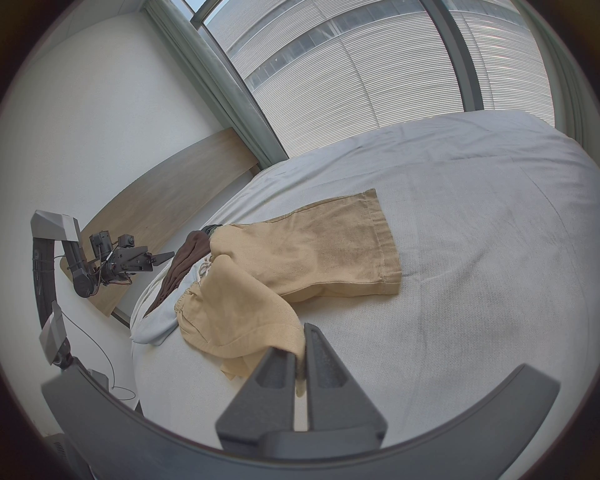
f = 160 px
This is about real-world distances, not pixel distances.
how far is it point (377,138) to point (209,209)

~42.2 inches

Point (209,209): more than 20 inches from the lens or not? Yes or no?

yes

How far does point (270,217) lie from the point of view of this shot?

It's about 18.7 inches away.

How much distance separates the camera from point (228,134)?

About 43.6 inches.

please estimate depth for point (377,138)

Close to 22.9 inches.

